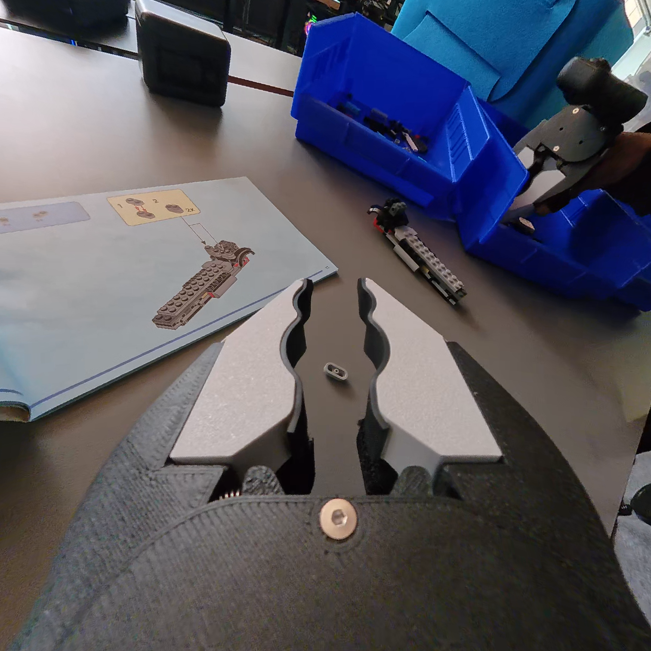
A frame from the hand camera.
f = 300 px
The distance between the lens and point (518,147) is 36.8 cm.
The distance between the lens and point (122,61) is 30.7 cm.
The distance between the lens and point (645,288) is 42.5 cm.
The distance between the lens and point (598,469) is 24.0 cm.
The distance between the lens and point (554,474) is 5.9 cm.
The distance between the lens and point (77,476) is 12.5 cm.
